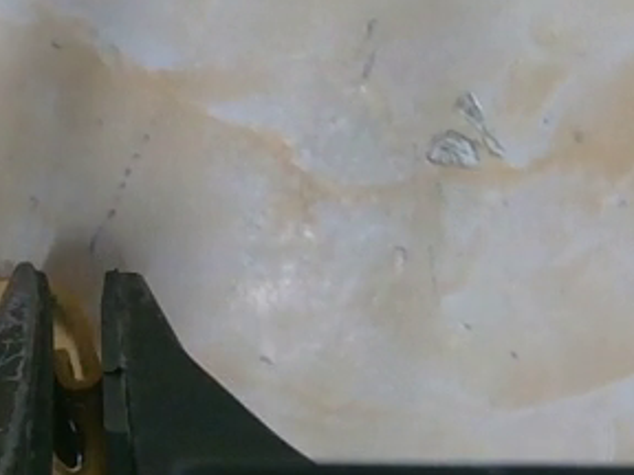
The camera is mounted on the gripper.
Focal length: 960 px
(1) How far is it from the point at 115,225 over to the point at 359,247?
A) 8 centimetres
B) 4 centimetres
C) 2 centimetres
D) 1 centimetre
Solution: B
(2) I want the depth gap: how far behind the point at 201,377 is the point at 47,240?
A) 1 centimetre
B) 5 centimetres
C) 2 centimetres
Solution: B
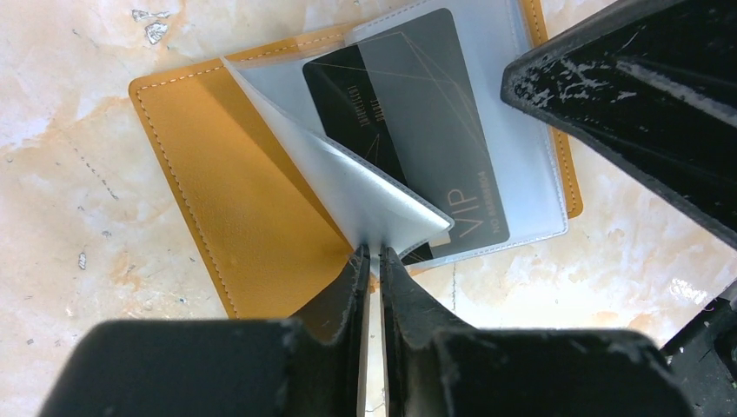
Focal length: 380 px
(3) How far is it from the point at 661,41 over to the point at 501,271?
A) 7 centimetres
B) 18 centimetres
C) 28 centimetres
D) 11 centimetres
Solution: D
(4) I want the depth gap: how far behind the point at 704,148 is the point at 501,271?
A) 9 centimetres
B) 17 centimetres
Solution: A
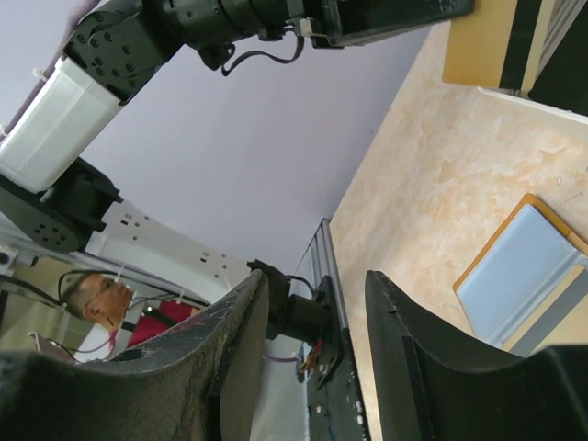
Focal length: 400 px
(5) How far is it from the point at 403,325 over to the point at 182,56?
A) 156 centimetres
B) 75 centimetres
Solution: B
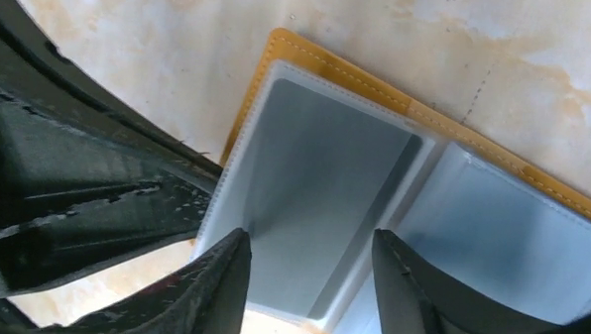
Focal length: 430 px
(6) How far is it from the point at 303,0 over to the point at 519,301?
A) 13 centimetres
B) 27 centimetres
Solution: A
